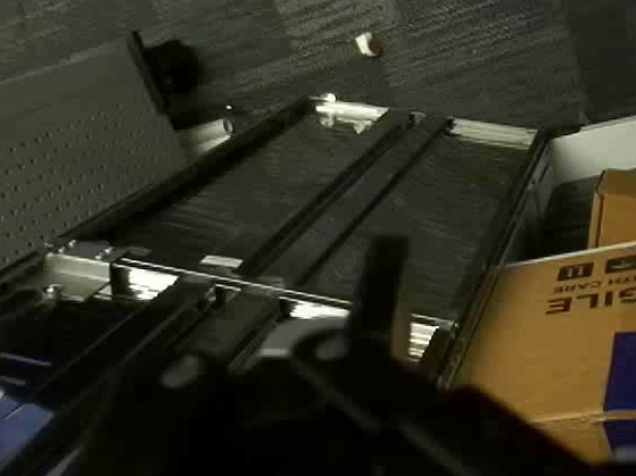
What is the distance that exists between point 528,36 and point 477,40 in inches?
3.61

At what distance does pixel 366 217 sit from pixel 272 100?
740mm

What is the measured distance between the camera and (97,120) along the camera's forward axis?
139.3 cm

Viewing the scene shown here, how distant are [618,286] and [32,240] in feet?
2.702

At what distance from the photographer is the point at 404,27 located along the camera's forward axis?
149.1 cm

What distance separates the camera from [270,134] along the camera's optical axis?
1266 mm

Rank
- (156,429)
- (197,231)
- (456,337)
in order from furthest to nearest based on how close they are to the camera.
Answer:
(197,231), (456,337), (156,429)

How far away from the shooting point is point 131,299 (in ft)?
2.598

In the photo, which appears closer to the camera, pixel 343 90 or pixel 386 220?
pixel 386 220

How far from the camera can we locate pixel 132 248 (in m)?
0.856

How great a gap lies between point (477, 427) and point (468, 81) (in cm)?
144.9

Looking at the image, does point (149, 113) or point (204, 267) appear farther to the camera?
point (149, 113)

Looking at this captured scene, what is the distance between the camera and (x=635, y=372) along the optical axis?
62.0cm

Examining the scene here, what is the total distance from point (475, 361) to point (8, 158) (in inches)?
30.53

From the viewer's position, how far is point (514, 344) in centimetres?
72.9

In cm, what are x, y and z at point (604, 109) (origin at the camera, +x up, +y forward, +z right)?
(22.8, 140.9, 50.2)

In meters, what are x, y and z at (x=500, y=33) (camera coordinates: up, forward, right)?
(0.360, 1.429, 0.317)

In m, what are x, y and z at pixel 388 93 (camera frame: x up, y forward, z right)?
(0.269, 1.550, 0.132)

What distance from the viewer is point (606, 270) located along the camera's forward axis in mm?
804

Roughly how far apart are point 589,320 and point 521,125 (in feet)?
2.671

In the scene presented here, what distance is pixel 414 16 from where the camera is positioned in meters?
1.476

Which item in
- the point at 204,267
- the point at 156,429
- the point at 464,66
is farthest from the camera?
the point at 464,66

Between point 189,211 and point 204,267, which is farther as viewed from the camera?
point 189,211
